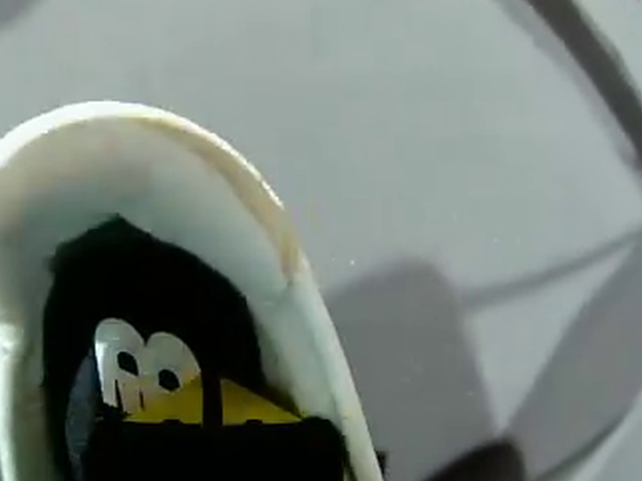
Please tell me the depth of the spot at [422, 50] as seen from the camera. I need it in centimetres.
21 cm
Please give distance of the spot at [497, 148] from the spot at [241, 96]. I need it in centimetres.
14 cm
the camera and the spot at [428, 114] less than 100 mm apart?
no
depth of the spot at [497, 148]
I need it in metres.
0.22 m
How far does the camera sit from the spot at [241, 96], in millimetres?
174 mm
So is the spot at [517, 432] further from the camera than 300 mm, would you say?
no
